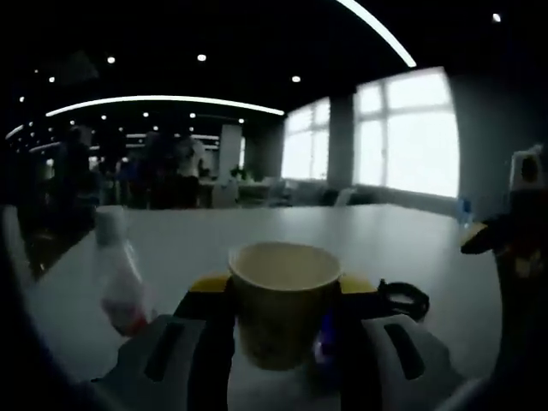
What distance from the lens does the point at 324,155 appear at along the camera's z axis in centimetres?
350.9

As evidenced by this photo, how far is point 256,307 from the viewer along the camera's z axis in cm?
7.9

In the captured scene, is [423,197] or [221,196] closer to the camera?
[423,197]

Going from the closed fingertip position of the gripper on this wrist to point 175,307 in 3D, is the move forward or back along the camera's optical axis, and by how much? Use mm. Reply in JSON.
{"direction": "forward", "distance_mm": 82}

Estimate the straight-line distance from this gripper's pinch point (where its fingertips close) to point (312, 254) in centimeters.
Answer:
2.8

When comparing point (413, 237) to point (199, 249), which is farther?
point (413, 237)

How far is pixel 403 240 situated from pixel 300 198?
2.163 meters

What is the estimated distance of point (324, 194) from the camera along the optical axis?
2.650 m

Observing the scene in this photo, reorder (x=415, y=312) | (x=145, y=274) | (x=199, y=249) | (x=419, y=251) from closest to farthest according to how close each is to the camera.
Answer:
1. (x=415, y=312)
2. (x=145, y=274)
3. (x=199, y=249)
4. (x=419, y=251)

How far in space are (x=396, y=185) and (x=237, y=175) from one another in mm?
2699

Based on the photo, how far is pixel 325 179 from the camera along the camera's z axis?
337.1cm

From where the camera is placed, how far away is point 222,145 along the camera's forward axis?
5.324 metres

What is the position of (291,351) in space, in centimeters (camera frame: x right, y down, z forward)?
(0.7, 9.8, 8.8)

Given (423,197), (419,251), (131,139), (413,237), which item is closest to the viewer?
(419,251)

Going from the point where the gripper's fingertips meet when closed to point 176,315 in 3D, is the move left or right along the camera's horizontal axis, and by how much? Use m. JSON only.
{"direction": "left", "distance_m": 0.044}

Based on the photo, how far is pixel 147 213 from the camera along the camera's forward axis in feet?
2.311

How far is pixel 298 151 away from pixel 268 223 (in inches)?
145.29

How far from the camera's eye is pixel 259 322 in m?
0.081

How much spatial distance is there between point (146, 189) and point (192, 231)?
2.053m

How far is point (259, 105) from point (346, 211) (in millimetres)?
3721

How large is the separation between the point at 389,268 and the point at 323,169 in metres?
3.317

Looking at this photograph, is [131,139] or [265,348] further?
[131,139]

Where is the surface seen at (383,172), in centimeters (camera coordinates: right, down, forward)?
(151.1, -41.4, 238.4)

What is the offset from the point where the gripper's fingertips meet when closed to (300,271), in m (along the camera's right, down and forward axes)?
(0.016, -0.001, -0.005)

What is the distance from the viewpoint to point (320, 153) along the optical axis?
3.595 m

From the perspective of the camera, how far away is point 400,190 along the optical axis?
2.099 meters

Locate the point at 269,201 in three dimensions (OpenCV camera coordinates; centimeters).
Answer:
(-18.3, 1.8, 273.3)
